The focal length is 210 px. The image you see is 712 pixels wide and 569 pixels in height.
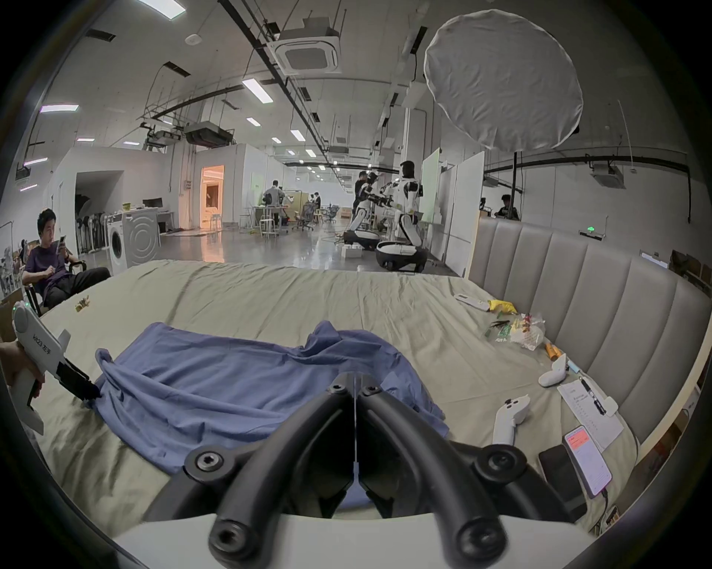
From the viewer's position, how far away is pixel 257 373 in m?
0.34

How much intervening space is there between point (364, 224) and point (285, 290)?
154.33 inches

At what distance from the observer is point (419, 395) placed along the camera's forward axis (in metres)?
0.31

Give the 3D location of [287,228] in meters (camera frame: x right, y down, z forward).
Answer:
(-2.106, -1.745, 6.137)

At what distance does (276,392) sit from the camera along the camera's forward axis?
0.31 metres

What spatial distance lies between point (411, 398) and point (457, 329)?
1.040ft

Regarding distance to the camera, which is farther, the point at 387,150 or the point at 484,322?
the point at 387,150

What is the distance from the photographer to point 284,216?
6.13 meters

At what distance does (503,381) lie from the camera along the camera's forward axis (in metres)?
0.35

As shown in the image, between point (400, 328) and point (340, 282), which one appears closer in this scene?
point (400, 328)

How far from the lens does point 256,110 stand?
4.82 meters

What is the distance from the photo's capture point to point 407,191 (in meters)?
2.54

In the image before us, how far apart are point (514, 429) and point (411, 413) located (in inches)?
12.93

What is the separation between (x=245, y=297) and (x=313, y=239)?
4.45 meters

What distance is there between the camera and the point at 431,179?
3.60m

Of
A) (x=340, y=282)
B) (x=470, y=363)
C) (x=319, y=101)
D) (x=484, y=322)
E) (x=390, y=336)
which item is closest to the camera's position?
(x=470, y=363)

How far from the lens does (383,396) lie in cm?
8.0

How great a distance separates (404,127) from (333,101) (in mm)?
2454

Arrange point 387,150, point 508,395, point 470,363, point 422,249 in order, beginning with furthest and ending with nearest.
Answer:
1. point 387,150
2. point 422,249
3. point 470,363
4. point 508,395

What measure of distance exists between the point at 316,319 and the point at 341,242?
4.29 metres

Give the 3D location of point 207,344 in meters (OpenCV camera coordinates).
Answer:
(-0.328, 0.132, 0.377)

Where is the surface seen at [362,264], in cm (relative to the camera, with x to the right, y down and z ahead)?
(9.7, -29.6, 307.3)

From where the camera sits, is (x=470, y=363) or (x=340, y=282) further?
(x=340, y=282)
